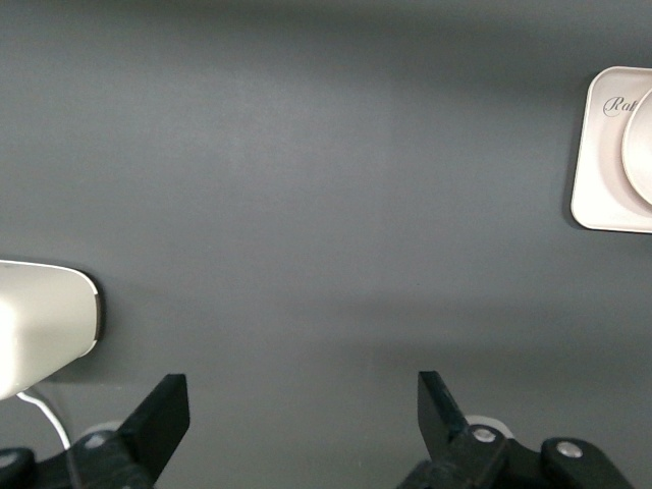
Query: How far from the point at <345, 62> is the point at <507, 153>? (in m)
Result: 0.259
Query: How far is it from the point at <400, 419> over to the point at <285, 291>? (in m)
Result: 0.266
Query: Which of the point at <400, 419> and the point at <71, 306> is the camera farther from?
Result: point at <400, 419>
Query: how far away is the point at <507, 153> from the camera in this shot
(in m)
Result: 0.554
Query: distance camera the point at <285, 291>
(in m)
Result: 0.582
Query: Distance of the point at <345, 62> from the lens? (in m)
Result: 0.540
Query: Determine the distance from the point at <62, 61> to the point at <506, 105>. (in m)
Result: 0.618
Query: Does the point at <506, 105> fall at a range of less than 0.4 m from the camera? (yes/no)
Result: No
